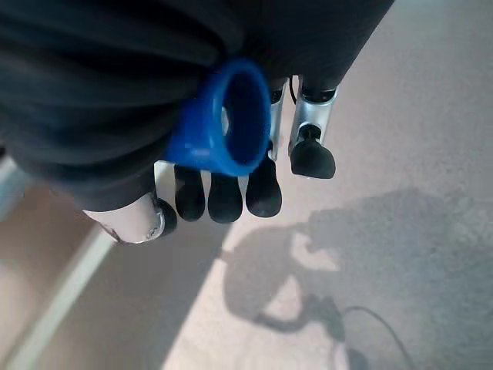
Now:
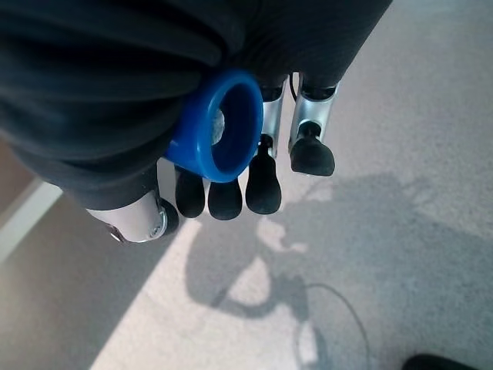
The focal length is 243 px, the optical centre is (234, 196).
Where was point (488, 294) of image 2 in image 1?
out of view
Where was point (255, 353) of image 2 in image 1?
out of view
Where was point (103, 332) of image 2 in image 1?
out of view
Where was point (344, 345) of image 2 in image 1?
out of view
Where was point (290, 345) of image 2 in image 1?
out of view
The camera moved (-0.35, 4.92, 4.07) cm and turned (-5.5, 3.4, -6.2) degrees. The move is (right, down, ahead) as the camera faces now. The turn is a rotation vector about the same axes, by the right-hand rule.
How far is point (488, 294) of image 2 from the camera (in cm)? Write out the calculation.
Same point in image 1: out of view, so can't triangulate
Estimated depth ≈ 30.9 cm
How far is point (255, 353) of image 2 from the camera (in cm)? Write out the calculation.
Same point in image 1: out of view, so can't triangulate
Estimated depth ≈ 35.8 cm
